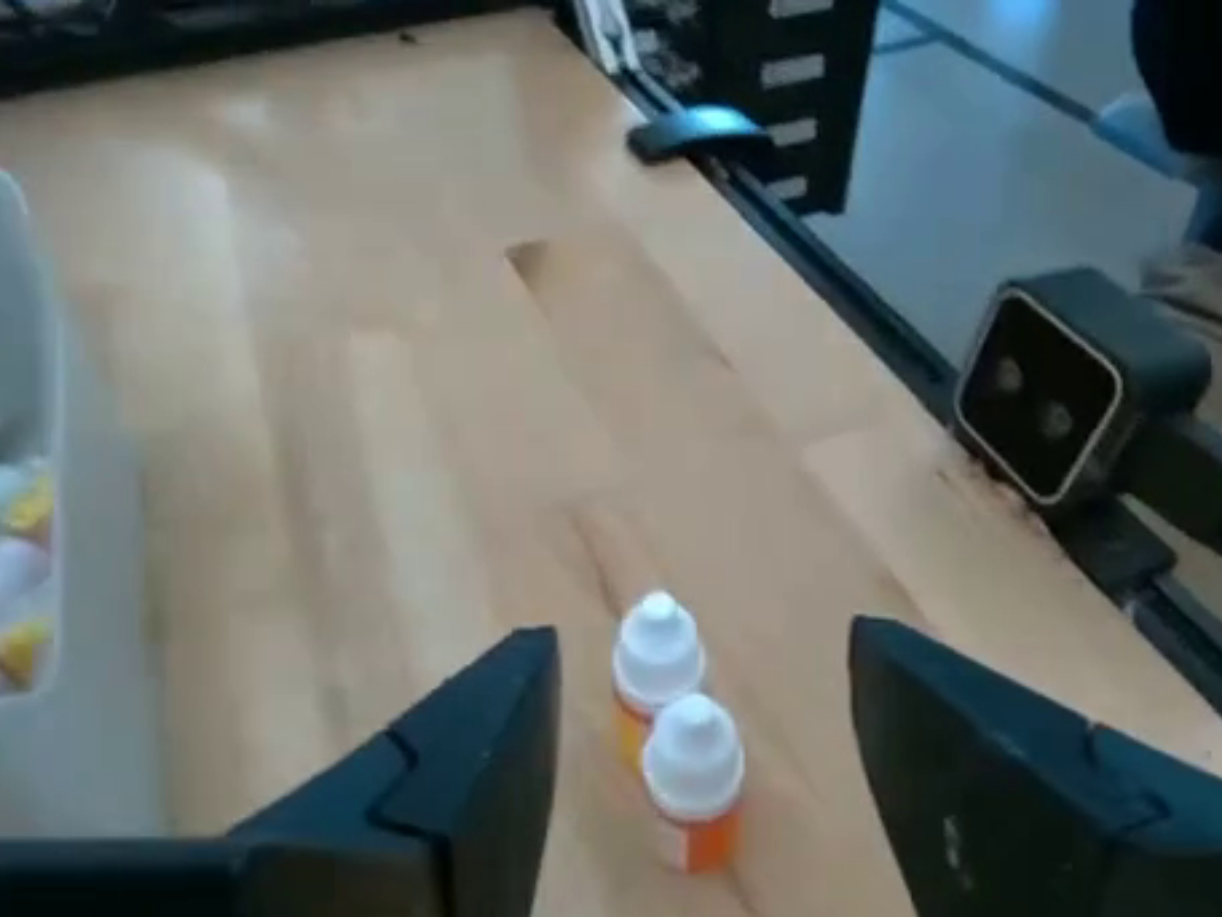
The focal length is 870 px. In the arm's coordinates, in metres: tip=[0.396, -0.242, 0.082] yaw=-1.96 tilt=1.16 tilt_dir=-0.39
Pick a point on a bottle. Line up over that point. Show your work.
Bottle: pixel (692, 754)
Spot straight below the gripper: (680, 836)
Offset right in the image ≈ 0.001 m
Offset up in the image ≈ 0.007 m
Image right, in the arm's axes = (cos(yaw), sin(yaw)) = (cos(-1.96), sin(-1.96)) = (-0.379, -0.925)
Image up, in the arm's axes = (-sin(yaw), cos(yaw)) = (0.925, -0.379)
Move = offset right × image right + offset up × image up = 0.001 × (-0.379, -0.925) + 0.007 × (0.925, -0.379) = (0.006, -0.004) m
Target = tip + move = (0.396, -0.242) + (0.006, -0.004) = (0.402, -0.246) m
Length of the move = √(0.006² + (-0.004)²) = 0.007 m
Lined up to begin with (within 0.02 m)? 0.007 < 0.02, so yes
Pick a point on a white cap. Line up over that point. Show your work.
White cap: pixel (660, 658)
Spot straight below the gripper: (680, 836)
Offset right in the image ≈ -0.003 m
Offset up in the image ≈ 0.026 m
Image right, in the arm's axes = (cos(yaw), sin(yaw)) = (cos(-1.96), sin(-1.96)) = (-0.379, -0.925)
Image up, in the arm's axes = (-sin(yaw), cos(yaw)) = (0.925, -0.379)
Move = offset right × image right + offset up × image up = -0.003 × (-0.379, -0.925) + 0.026 × (0.925, -0.379) = (0.025, -0.007) m
Target = tip + move = (0.396, -0.242) + (0.025, -0.007) = (0.421, -0.249) m
Length of the move = √(0.025² + (-0.007)²) = 0.026 m
Lined up to begin with (within 0.02 m)? 0.026 ≥ 0.02, so no
